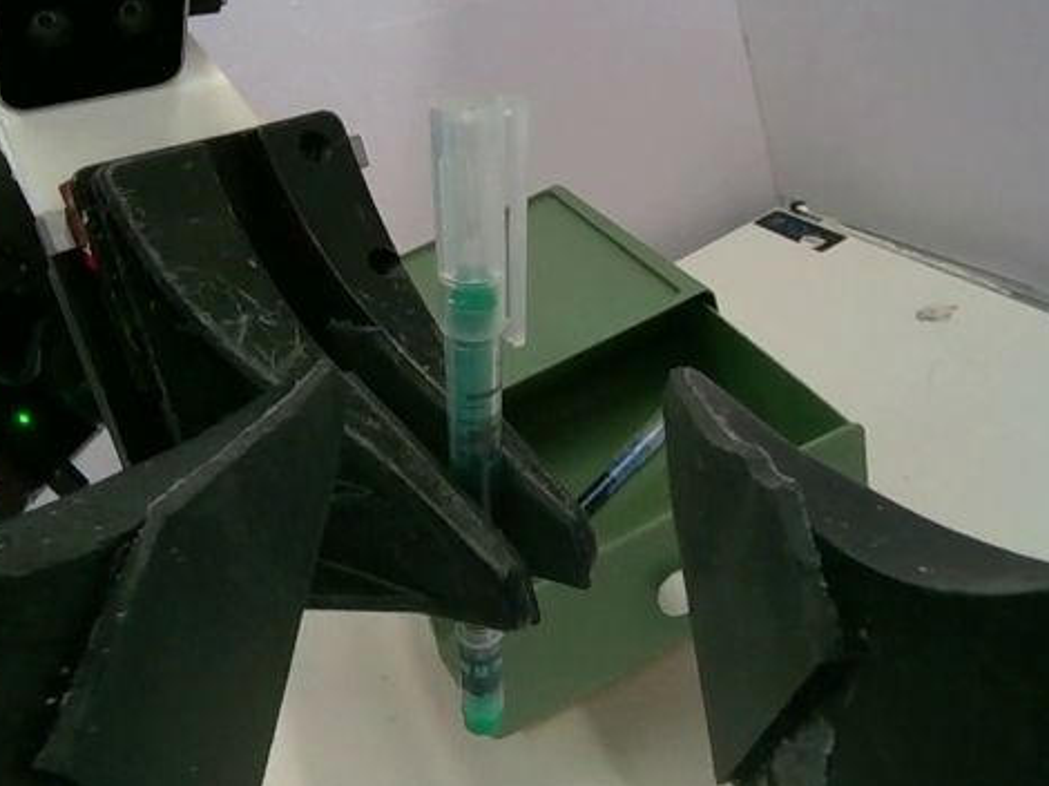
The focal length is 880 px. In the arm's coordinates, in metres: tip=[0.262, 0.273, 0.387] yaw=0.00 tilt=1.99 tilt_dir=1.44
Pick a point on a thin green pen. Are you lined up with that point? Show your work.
Thin green pen: at (480, 135)
Spot straight below the gripper: (501, 389)
Gap right in the picture ≈ 0.011 m (measured in the arm's xy plane; from this camera angle, the point appears left of the landing spot)
Gap up in the picture ≈ -0.002 m
Picture right, in the arm's axes = (cos(yaw), sin(yaw)) = (cos(0.00), sin(0.00)) = (1.000, 0.000)
Picture up, in the arm's axes = (-sin(yaw), cos(yaw)) = (0.000, 1.000)
Move = gap right · picture right + gap up · picture up = 0.011 · (1.000, 0.000) + (-0.002) · (0.000, 1.000) = (0.011, -0.002) m
Target = tip + move = (0.262, 0.273) + (0.011, -0.002) = (0.273, 0.271) m
Length of the move = √(0.011² + (-0.002)²) = 0.011 m
Lined up (within 0.02 m)? 0.011 < 0.02, so yes
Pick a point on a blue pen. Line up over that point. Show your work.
Blue pen: at (639, 452)
Spot straight below the gripper: (501, 389)
Gap right in the picture ≈ -0.001 m
Gap up in the picture ≈ 0.239 m (measured in the arm's xy plane; from this camera angle, the point appears below the landing spot)
Picture right, in the arm's axes = (cos(yaw), sin(yaw)) = (cos(0.00), sin(0.00)) = (1.000, 0.000)
Picture up, in the arm's axes = (-sin(yaw), cos(yaw)) = (0.000, 1.000)
Move = gap right · picture right + gap up · picture up = -0.001 · (1.000, 0.000) + 0.239 · (0.000, 1.000) = (-0.001, 0.239) m
Target = tip + move = (0.262, 0.273) + (-0.001, 0.239) = (0.261, 0.512) m
Length of the move = √((-0.001)² + 0.239²) = 0.239 m
Already lined up (within 0.02 m)? 0.239 ≥ 0.02, so no
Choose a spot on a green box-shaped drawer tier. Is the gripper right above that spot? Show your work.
Green box-shaped drawer tier: at (619, 318)
Spot straight below the gripper: (501, 389)
Gap right in the picture ≈ 0.007 m
Gap up in the picture ≈ 0.263 m
Picture right, in the arm's axes = (cos(yaw), sin(yaw)) = (cos(0.00), sin(0.00)) = (1.000, 0.000)
Picture up, in the arm's axes = (-sin(yaw), cos(yaw)) = (0.000, 1.000)
Move = gap right · picture right + gap up · picture up = 0.007 · (1.000, 0.000) + 0.263 · (0.000, 1.000) = (0.007, 0.263) m
Target = tip + move = (0.262, 0.273) + (0.007, 0.263) = (0.269, 0.536) m
Length of the move = √(0.007² + 0.263²) = 0.263 m
Lined up (within 0.02 m)? 0.263 ≥ 0.02, so no
